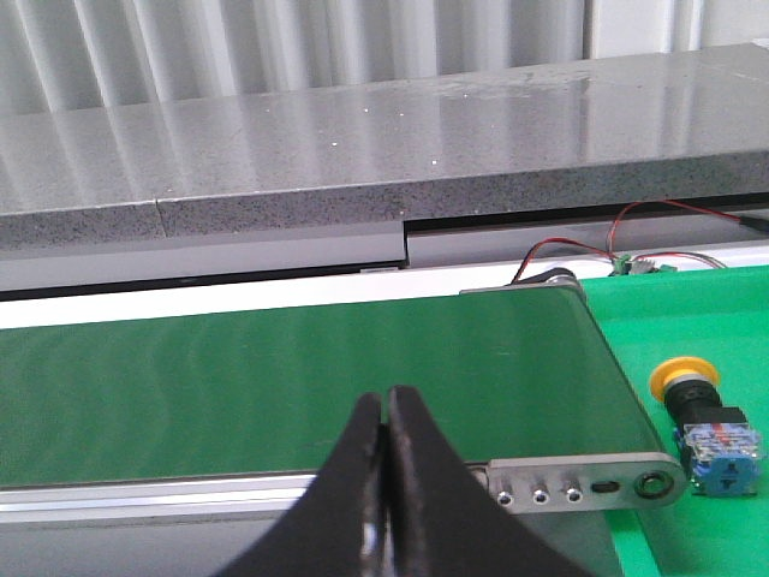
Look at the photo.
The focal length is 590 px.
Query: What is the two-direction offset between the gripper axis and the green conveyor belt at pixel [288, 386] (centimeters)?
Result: left: 5.2 centimeters, then down: 9.7 centimeters
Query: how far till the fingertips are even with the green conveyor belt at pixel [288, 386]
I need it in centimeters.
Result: 18.0 centimeters
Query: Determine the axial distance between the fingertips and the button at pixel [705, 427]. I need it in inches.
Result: 6.5 inches
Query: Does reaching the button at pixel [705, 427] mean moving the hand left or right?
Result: right
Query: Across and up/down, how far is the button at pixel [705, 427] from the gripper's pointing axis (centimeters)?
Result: right: 17.0 centimeters, then down: 11.5 centimeters
